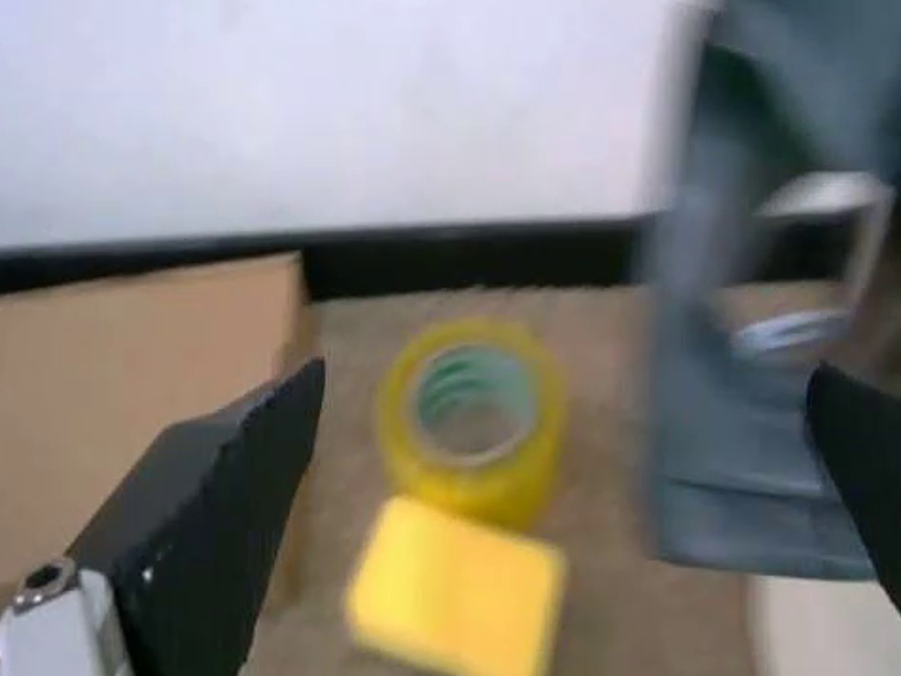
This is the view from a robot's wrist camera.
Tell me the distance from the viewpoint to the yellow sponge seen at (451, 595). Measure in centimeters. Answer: 35.3 cm.
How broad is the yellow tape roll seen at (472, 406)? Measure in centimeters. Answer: 12.4 cm.
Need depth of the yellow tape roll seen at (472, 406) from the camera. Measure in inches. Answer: 17.9 in.
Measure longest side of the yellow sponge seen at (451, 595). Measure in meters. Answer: 0.117 m.
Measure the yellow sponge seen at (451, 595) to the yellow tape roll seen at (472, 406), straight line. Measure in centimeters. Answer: 12.9 cm.
